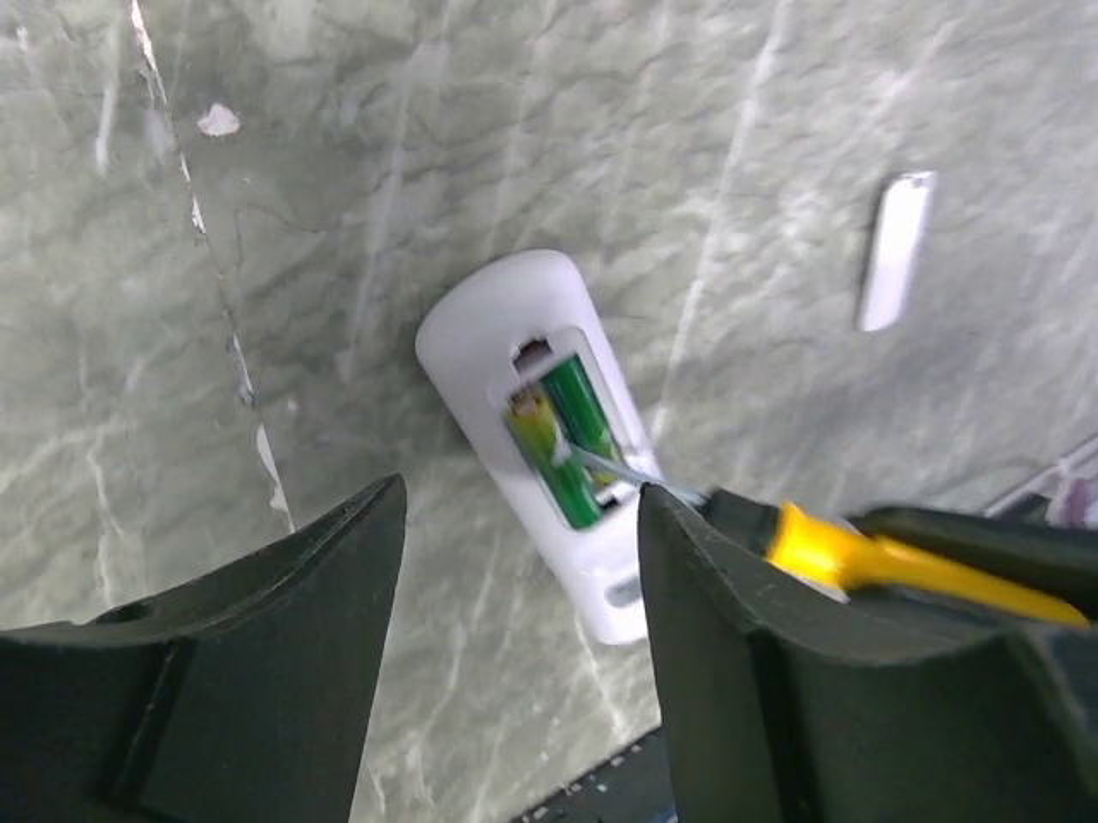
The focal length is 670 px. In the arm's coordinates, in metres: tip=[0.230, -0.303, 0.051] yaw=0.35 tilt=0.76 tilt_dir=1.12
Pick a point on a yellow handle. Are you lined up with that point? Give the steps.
Yellow handle: at (841, 558)
Where the gripper would land if lowered straight down: (439, 434)
Offset right in the image ≈ 0.070 m
Offset up in the image ≈ -0.020 m
Image right, in the arm's axes = (cos(yaw), sin(yaw)) = (cos(0.35), sin(0.35)) = (0.939, 0.343)
Image up, in the arm's axes = (-sin(yaw), cos(yaw)) = (-0.343, 0.939)
Move = offset right × image right + offset up × image up = 0.070 × (0.939, 0.343) + (-0.020) × (-0.343, 0.939) = (0.073, 0.005) m
New position = tip + move = (0.230, -0.303) + (0.073, 0.005) = (0.303, -0.298) m
Distance to move = √(0.073² + 0.005²) = 0.073 m
Lined up (within 0.02 m)? 0.073 ≥ 0.02, so no
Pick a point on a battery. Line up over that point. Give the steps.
Battery: at (532, 419)
Where the gripper would land if lowered straight down: (439, 434)
Offset right in the image ≈ 0.017 m
Offset up in the image ≈ 0.008 m
Image right, in the arm's axes = (cos(yaw), sin(yaw)) = (cos(0.35), sin(0.35)) = (0.939, 0.343)
Image up, in the arm's axes = (-sin(yaw), cos(yaw)) = (-0.343, 0.939)
Move = offset right × image right + offset up × image up = 0.017 × (0.939, 0.343) + 0.008 × (-0.343, 0.939) = (0.013, 0.013) m
New position = tip + move = (0.230, -0.303) + (0.013, 0.013) = (0.243, -0.290) m
Distance to move = √(0.013² + 0.013²) = 0.018 m
Lined up before the move (within 0.02 m)? 0.018 < 0.02, so yes
